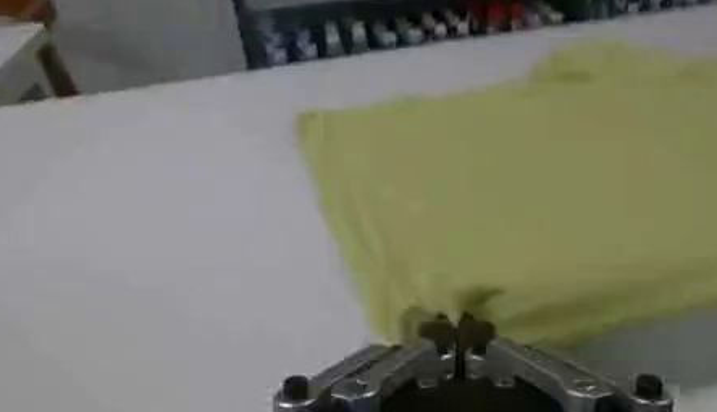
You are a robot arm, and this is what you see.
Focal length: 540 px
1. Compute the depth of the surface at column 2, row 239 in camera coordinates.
Around 42.2 centimeters.
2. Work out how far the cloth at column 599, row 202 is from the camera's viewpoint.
Around 36.8 centimeters.
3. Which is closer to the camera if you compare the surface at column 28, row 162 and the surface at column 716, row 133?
The surface at column 716, row 133.
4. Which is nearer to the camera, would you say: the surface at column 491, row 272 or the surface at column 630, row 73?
The surface at column 491, row 272.
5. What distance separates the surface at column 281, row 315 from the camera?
Around 32.6 centimeters.
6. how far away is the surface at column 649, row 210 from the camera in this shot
Around 35.3 centimeters.
